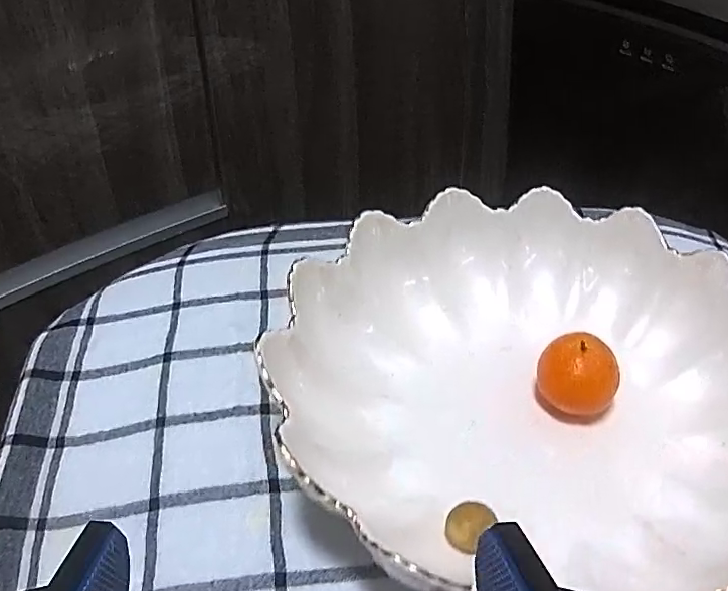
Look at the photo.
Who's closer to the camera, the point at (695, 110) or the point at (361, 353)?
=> point at (361, 353)
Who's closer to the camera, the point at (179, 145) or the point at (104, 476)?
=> point at (104, 476)
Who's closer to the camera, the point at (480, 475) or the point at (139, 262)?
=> point at (480, 475)
